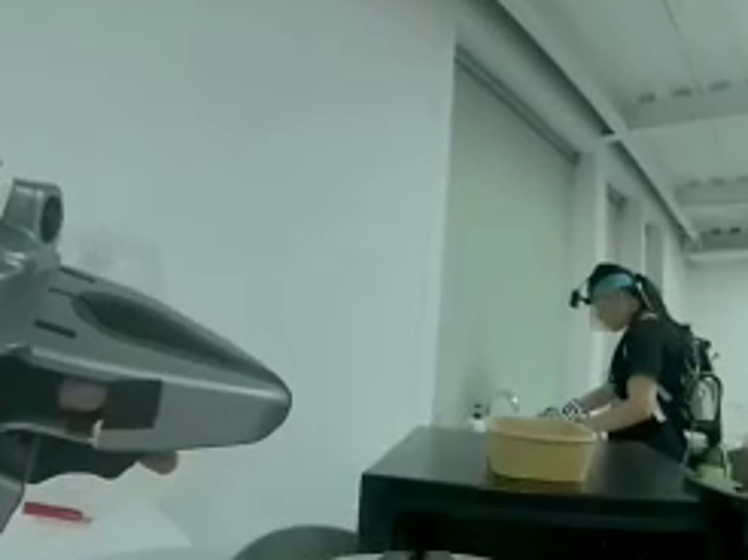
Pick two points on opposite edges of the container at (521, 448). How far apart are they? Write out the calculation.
Actual span: about 11.1 cm
Edge pixels: (488, 450), (594, 450)
Apparent span = 594 - 488 = 106 px
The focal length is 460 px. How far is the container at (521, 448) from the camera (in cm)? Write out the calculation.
Depth = focal length * actual span / apparent span = 460 * 11.1 / 106 = 48.2 cm
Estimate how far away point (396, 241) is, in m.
1.447
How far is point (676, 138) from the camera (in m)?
3.018
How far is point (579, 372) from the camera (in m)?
2.810
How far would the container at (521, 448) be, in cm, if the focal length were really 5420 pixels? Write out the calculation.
Depth = focal length * actual span / apparent span = 5420 * 11.1 / 106 = 567.6 cm
